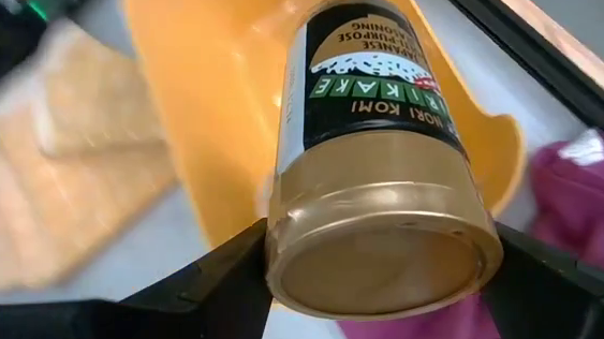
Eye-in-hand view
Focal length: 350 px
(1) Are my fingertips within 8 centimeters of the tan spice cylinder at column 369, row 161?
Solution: yep
